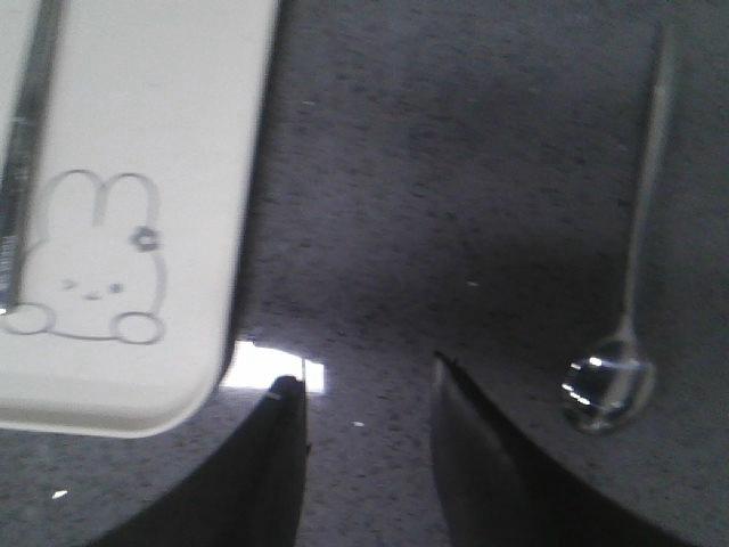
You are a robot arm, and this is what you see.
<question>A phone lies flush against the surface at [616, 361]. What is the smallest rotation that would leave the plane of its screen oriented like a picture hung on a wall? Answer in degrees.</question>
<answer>90</answer>
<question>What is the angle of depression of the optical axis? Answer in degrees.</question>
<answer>88</answer>
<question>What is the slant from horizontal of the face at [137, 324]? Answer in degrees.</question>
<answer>1</answer>
